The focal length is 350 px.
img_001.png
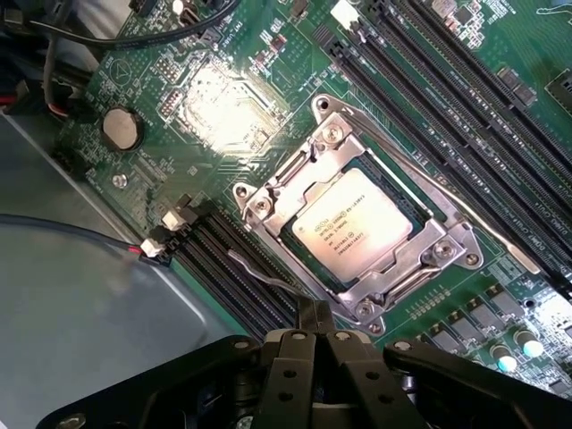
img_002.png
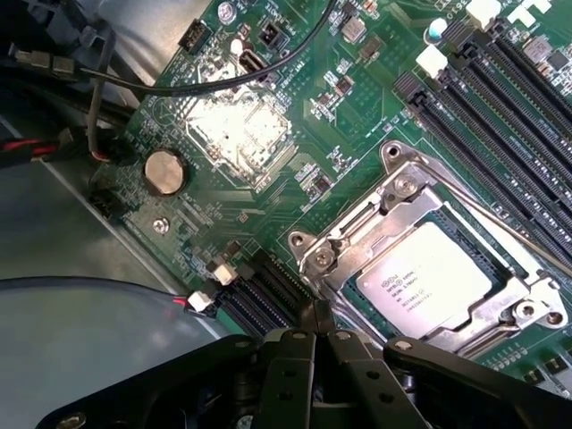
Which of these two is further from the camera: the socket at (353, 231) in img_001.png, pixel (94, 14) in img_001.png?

Pixel (94, 14) in img_001.png.

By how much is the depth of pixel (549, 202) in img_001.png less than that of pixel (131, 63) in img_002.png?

0.035m.

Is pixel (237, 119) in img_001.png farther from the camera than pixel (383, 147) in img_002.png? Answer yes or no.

Yes.

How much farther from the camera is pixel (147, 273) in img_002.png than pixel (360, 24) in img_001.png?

0.045m.

